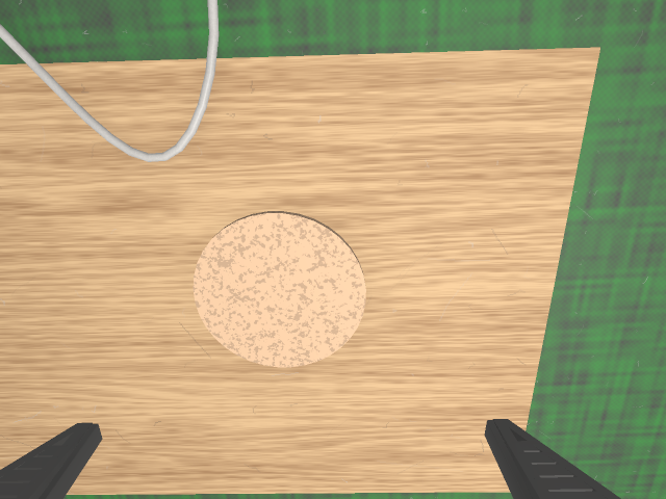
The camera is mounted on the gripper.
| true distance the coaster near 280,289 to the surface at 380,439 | 129 mm |
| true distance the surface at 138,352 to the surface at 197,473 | 104 mm |
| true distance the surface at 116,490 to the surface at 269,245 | 227 mm |
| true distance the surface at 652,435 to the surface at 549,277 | 150 mm |
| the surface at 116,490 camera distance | 288 mm |
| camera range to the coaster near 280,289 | 223 mm |
